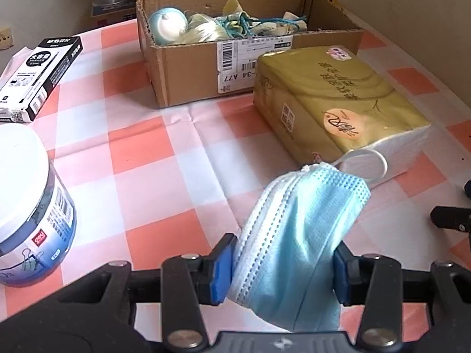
If the face mask were picked up and set down right beside the tissue pack, would it have moved mostly away from the camera or toward the camera?
Answer:
away from the camera
In a NumPy image array indexed as img[row, col] with row 0 at the top, is the row index of the tissue pack smaller than that of the face mask?
Answer:
yes
